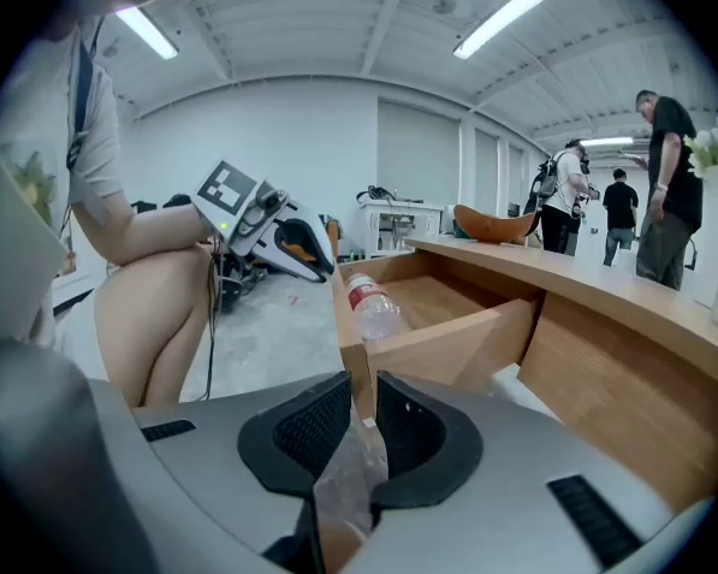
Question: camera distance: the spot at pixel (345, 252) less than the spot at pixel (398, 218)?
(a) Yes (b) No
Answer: (b) No

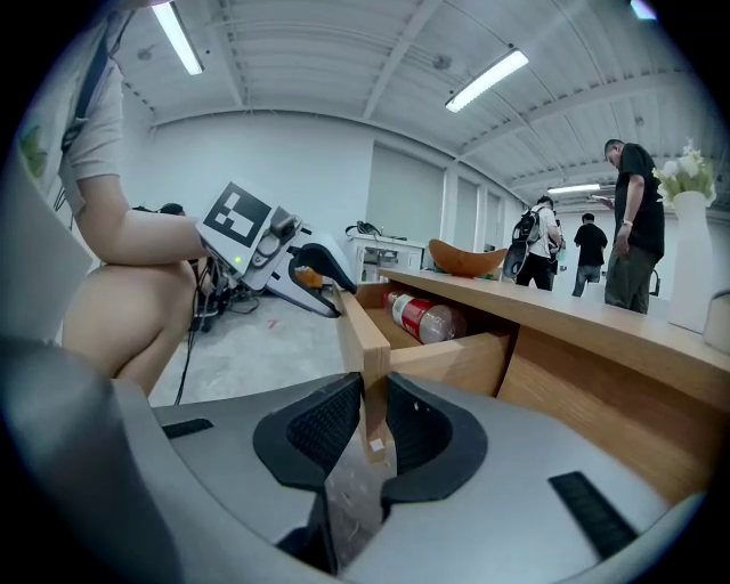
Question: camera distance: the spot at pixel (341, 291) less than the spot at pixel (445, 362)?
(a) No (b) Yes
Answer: (a) No

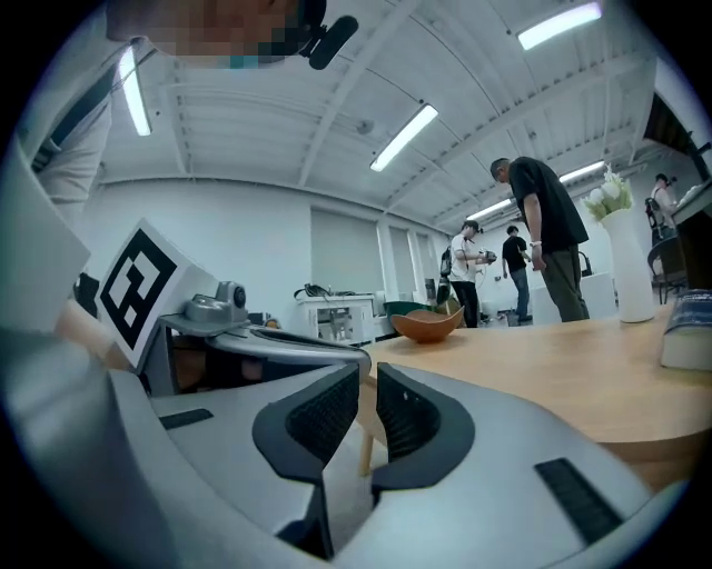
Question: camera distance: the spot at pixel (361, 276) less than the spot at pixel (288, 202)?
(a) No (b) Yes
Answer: (a) No

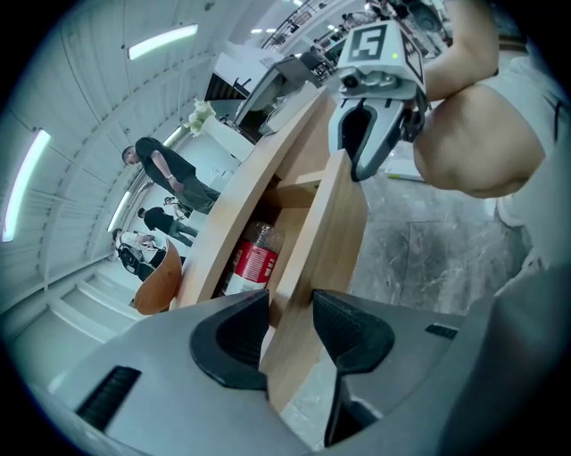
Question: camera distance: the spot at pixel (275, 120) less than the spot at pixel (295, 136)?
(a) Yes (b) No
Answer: (b) No

